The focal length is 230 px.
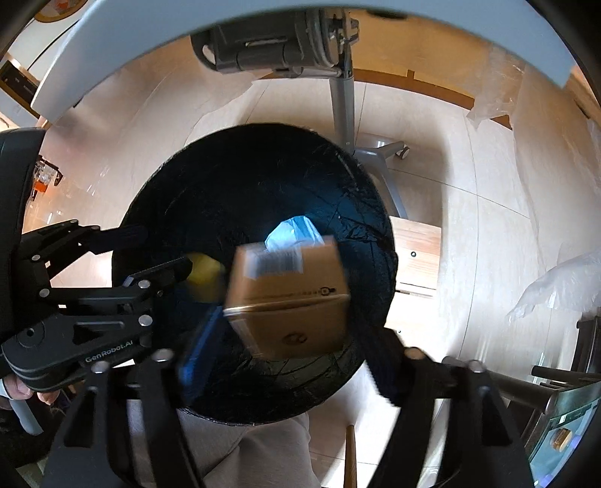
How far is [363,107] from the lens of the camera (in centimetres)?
94.7

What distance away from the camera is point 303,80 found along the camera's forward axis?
3.567 feet

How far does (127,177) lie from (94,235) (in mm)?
385

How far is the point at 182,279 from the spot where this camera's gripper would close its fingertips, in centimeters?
8.1

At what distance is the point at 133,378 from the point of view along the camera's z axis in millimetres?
61

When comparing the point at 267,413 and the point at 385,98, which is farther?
the point at 385,98

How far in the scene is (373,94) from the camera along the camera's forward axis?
96.8 centimetres

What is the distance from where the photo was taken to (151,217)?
0.203 metres

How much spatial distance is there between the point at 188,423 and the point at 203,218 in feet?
0.819

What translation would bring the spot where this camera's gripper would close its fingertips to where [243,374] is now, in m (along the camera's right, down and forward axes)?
(-0.043, 0.075, 0.059)

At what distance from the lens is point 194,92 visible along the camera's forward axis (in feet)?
1.537

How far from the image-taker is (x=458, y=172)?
0.768 metres

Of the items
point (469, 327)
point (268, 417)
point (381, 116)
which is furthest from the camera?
point (381, 116)

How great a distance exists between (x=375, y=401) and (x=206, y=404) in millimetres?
750

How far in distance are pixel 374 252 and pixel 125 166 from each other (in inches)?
20.66

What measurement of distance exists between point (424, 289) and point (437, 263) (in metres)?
0.049

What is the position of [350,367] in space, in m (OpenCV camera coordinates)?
(0.037, 0.069, 0.123)

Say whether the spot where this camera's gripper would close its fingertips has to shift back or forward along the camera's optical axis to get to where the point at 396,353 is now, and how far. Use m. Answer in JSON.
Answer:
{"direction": "back", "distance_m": 0.057}

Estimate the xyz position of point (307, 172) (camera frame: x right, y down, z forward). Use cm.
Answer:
(1.6, -7.1, 19.7)

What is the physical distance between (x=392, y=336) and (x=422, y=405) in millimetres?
36

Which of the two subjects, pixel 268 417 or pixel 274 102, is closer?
pixel 268 417

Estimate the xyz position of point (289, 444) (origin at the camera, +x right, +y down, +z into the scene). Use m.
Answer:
(0.000, 0.319, 0.287)

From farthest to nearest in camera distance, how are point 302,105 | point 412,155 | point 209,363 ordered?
point 302,105, point 412,155, point 209,363

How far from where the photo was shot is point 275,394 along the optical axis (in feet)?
0.485

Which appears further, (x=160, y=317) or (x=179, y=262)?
(x=160, y=317)

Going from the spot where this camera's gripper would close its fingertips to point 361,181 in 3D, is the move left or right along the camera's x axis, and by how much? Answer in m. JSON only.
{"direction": "right", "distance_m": 0.047}

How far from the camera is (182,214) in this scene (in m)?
0.229
